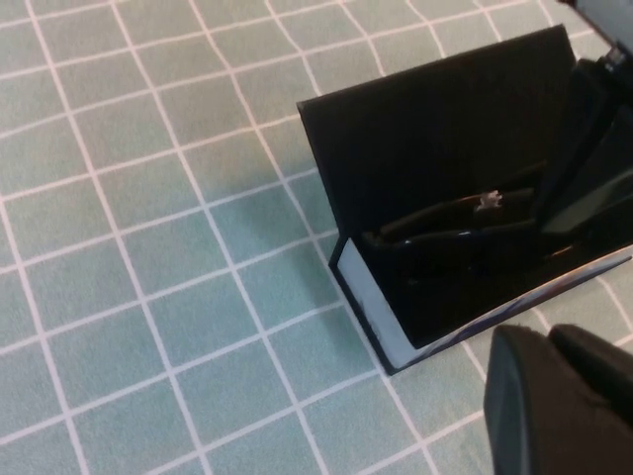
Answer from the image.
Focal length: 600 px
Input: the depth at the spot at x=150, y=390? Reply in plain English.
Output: Judging by eye, the spot at x=150, y=390 is 28.1 cm from the camera.
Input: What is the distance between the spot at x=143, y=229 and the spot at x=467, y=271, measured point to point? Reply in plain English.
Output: A straight line from the spot at x=143, y=229 to the spot at x=467, y=271 would be 16.9 cm long.
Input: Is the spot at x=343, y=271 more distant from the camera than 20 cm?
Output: Yes.
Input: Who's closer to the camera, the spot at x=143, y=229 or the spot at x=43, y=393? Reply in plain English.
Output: Between the spot at x=143, y=229 and the spot at x=43, y=393, the lens is nearest to the spot at x=43, y=393.
